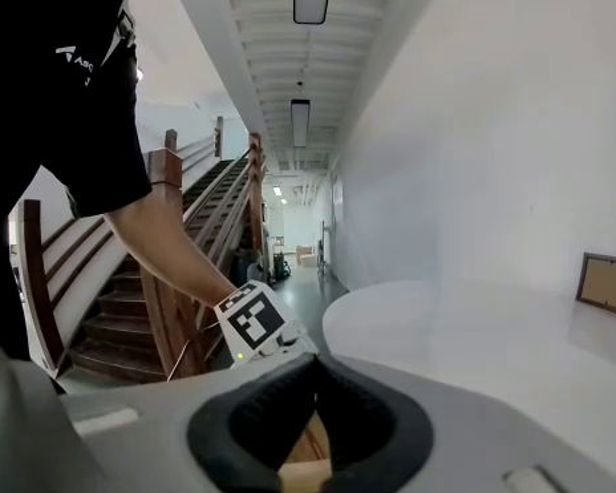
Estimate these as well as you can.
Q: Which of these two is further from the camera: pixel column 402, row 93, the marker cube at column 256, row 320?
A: Pixel column 402, row 93 sits farther back.
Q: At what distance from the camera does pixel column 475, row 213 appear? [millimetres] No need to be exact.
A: Close to 656 millimeters.
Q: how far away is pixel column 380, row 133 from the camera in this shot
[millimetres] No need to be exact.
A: 1663 millimeters or so.
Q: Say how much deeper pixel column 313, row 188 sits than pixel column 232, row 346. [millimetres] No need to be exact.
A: Around 4477 millimeters deeper.
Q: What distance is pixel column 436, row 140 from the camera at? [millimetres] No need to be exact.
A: 888 millimeters.
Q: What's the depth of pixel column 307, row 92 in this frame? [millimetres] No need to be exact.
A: Somewhere near 2586 millimeters.
